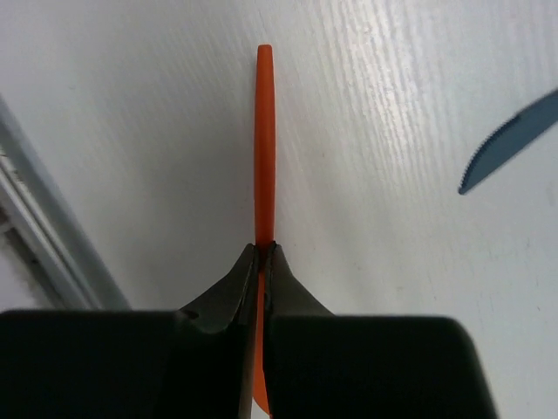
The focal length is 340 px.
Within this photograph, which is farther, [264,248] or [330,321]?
[264,248]

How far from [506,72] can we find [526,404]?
0.608 feet

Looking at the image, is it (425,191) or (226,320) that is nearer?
(226,320)

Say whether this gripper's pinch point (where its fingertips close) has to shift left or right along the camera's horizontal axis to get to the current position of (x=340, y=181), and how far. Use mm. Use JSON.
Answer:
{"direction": "right", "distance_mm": 34}

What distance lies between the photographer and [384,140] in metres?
0.15

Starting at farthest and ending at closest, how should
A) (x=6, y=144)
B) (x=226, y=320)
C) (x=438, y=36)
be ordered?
(x=6, y=144)
(x=438, y=36)
(x=226, y=320)

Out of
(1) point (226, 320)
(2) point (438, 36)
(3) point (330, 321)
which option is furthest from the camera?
(2) point (438, 36)

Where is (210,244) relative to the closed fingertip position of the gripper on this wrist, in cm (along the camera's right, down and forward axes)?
(-2.7, -0.2, 1.7)

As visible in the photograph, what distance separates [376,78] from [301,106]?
32mm

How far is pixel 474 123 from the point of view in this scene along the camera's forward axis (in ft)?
0.47

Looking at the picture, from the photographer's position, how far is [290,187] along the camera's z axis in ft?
0.51

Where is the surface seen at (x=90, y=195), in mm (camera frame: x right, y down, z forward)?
(-89, -9, 159)

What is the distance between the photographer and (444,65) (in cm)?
13.5

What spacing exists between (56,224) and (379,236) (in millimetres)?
158

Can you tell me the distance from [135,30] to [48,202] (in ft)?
0.30

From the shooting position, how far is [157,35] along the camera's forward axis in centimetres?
13.5

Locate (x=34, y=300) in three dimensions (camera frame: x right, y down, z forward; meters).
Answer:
(-0.128, 0.045, 0.177)

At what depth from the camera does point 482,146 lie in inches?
5.73

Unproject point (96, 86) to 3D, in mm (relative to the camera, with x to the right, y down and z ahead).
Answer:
(-77, -54, 142)

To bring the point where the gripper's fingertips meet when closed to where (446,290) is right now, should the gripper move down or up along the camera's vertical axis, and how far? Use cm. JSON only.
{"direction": "down", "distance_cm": 2.1}

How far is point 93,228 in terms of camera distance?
165mm

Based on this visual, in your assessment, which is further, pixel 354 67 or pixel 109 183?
pixel 109 183

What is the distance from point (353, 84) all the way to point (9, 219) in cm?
17.5

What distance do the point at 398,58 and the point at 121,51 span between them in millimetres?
111

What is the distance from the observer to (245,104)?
143 millimetres

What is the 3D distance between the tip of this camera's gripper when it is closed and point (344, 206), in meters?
0.04

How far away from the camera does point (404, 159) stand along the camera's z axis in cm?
14.8
